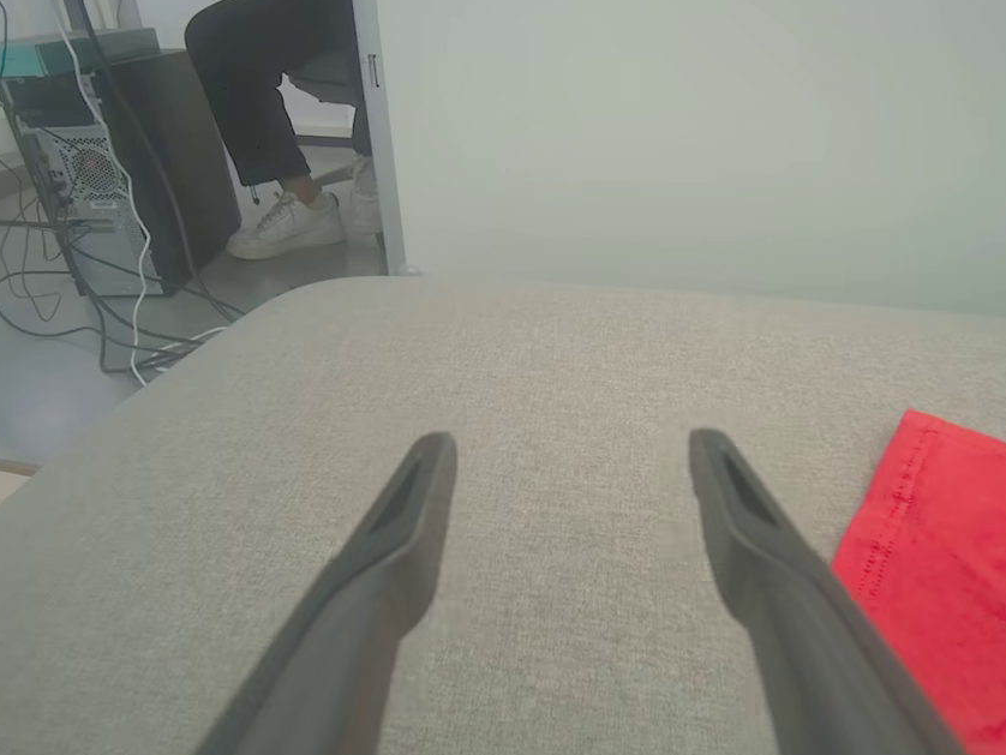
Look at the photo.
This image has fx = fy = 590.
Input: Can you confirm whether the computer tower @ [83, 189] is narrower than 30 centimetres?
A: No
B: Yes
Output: A
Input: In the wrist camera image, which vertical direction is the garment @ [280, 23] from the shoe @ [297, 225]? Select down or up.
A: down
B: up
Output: B
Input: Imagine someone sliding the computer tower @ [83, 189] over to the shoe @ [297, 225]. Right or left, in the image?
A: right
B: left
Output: A
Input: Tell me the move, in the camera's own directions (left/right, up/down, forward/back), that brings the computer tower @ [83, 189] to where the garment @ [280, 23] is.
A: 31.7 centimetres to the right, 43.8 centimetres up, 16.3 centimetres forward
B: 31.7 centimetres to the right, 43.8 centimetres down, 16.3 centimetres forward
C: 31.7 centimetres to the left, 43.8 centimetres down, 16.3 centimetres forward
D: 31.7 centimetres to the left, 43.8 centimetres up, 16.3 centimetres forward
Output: A
